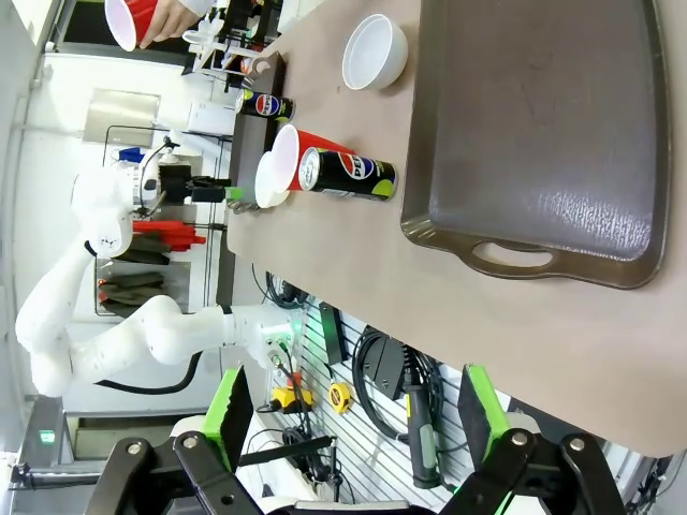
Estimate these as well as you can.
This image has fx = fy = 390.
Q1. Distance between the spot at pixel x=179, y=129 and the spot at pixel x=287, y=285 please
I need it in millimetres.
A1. about 3582 mm

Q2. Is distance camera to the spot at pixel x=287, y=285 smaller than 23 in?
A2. no

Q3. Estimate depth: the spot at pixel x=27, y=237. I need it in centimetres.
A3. about 311.5 cm

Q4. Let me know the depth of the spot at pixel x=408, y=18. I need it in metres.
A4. about 0.462 m

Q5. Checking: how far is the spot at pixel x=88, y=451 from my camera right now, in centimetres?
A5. about 386.5 cm

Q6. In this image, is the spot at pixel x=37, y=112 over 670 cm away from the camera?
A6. no

